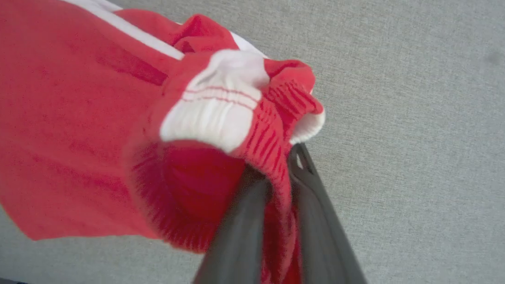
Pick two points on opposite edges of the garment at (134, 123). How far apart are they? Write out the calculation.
Actual span ~ 15.3 cm
Edges: (114, 234), (155, 13)
Span in pixels = sqrt((155 - 114)**2 + (234 - 13)**2) = 225 px
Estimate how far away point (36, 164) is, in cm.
13.9
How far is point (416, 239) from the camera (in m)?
0.194
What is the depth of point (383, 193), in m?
0.185
